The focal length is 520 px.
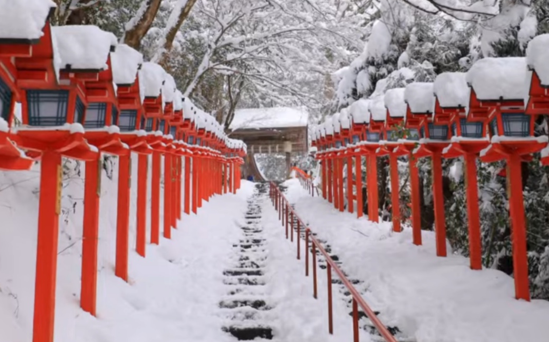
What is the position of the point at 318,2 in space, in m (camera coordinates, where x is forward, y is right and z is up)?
(16.78, 1.34, 5.17)

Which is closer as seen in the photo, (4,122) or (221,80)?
(4,122)

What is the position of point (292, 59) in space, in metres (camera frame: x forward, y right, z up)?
(24.05, 0.77, 4.94)

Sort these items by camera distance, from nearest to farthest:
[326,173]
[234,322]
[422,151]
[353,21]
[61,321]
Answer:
[61,321] → [234,322] → [422,151] → [353,21] → [326,173]

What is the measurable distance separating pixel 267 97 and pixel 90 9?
2186cm

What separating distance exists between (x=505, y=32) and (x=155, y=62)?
23.5ft

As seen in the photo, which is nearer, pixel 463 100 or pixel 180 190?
pixel 463 100

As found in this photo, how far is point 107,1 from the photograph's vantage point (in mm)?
9334

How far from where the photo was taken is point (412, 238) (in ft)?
39.4

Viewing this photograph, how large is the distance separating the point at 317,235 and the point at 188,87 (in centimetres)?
682

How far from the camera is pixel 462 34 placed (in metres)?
13.6

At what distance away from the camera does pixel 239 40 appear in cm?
1903

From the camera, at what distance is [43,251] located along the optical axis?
446cm

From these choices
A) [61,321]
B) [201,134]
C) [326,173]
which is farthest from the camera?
[326,173]

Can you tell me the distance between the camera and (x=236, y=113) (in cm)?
4035

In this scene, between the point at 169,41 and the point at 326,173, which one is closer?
the point at 169,41

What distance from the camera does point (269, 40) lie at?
2037 centimetres

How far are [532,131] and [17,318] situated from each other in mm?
6696

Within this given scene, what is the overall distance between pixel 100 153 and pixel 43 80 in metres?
2.21

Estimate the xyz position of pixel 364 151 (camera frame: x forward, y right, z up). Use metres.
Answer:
(15.44, 2.61, 0.55)

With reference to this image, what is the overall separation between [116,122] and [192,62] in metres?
13.0

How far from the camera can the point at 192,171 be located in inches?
739

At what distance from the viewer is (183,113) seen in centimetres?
1206
